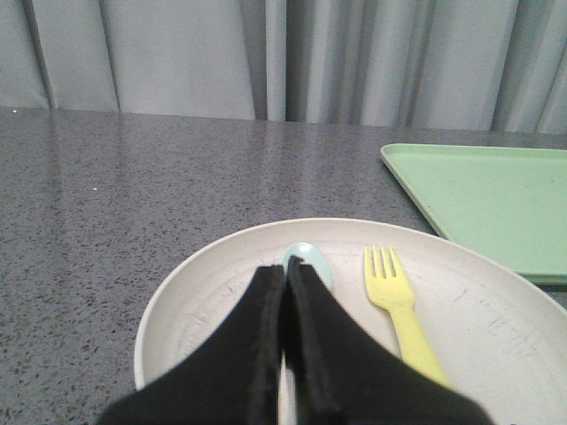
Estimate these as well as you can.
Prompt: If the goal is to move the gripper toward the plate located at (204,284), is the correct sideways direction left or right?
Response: left

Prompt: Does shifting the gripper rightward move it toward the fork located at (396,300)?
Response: yes

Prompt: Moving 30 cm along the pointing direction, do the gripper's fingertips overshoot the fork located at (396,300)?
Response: yes

